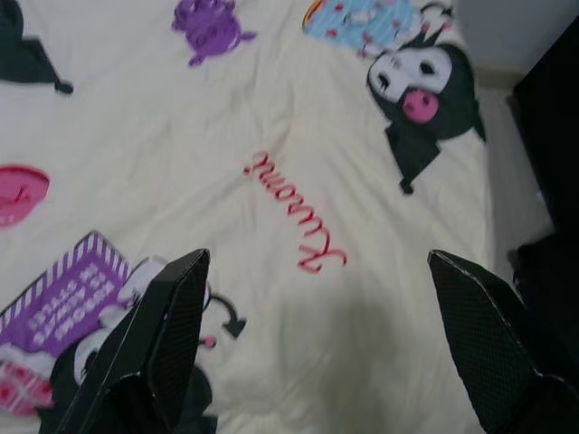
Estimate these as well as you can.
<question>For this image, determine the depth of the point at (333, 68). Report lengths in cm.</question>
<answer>48.0 cm</answer>
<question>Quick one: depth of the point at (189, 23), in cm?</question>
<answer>51.6 cm</answer>
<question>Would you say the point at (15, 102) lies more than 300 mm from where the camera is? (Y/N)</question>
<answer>Y</answer>
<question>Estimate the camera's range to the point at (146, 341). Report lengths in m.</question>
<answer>0.071 m</answer>
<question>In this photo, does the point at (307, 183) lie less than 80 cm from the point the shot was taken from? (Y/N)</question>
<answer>Y</answer>
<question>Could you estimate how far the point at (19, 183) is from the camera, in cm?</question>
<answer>38.4 cm</answer>
